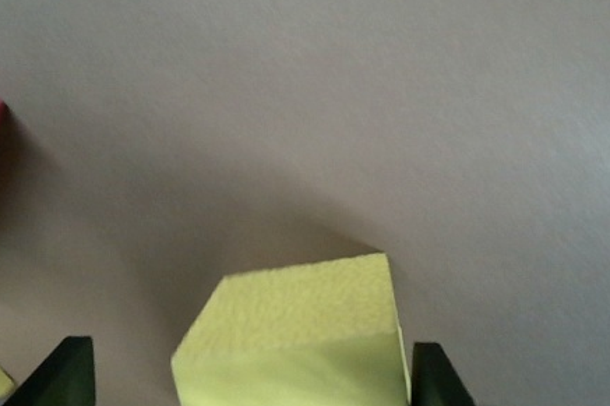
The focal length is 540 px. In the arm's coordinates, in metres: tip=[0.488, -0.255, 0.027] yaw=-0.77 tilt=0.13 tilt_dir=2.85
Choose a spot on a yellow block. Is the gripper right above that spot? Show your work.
Yellow block: at (288, 367)
Spot straight below the gripper: (253, 369)
Gap right in the image ≈ 0.014 m
Gap up in the image ≈ 0.015 m
Image right, in the arm's axes = (cos(yaw), sin(yaw)) = (cos(-0.77), sin(-0.77)) = (0.718, -0.696)
Image up, in the arm's axes = (-sin(yaw), cos(yaw)) = (0.696, 0.718)
Move = gap right × image right + gap up × image up = 0.014 × (0.718, -0.696) + 0.015 × (0.696, 0.718) = (0.020, 0.001) m
Goal = tip + move = (0.488, -0.255) + (0.020, 0.001) = (0.508, -0.254) m
Distance to move = √(0.020² + 0.001²) = 0.02002 m
Lined up (within 0.02 m)? 0.02002 ≥ 0.02, so no
